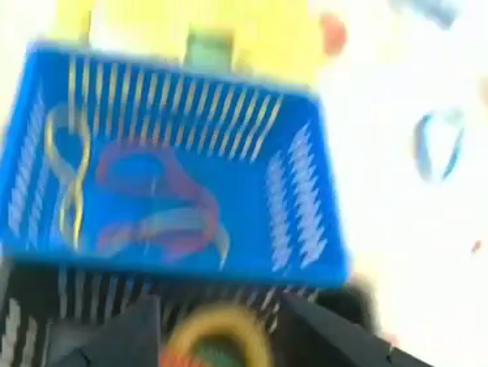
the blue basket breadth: 149 mm
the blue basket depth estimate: 248 mm
